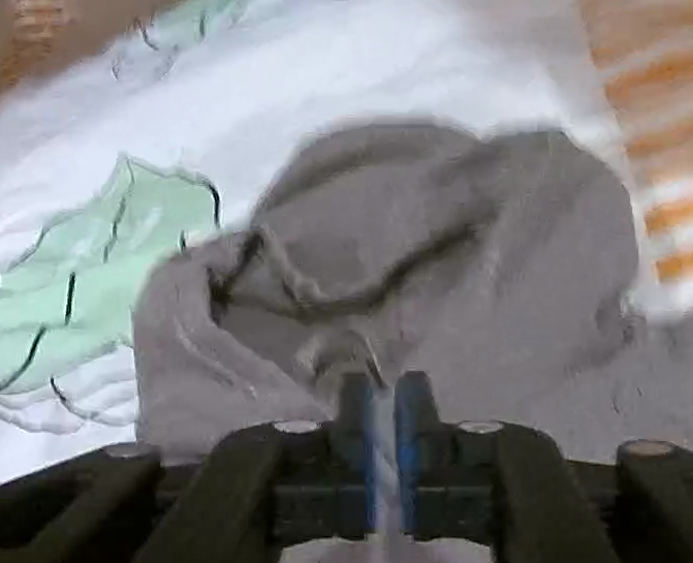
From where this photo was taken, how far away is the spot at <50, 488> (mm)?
81 millimetres
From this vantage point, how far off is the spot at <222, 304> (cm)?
35.5 centimetres
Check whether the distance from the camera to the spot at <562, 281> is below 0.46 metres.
Yes
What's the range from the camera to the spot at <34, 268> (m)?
0.571 metres
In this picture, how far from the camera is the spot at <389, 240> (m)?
0.340 metres
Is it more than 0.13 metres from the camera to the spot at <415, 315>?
Yes
